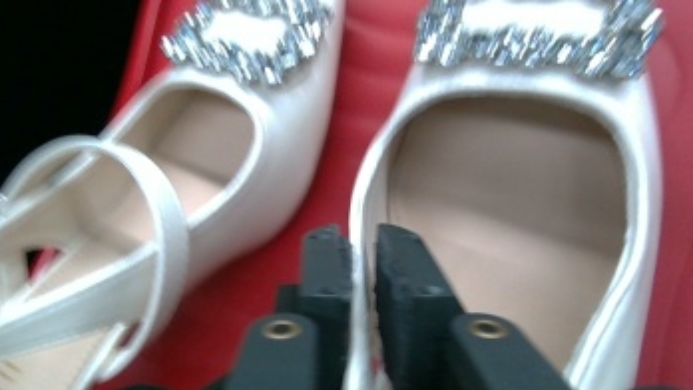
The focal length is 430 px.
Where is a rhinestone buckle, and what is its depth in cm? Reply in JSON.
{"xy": [604, 54], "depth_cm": 9.9}
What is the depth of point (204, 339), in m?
0.175
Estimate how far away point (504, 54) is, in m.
0.114
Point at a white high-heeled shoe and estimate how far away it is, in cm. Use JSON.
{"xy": [212, 142], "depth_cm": 17.2}
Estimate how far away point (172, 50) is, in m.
0.153
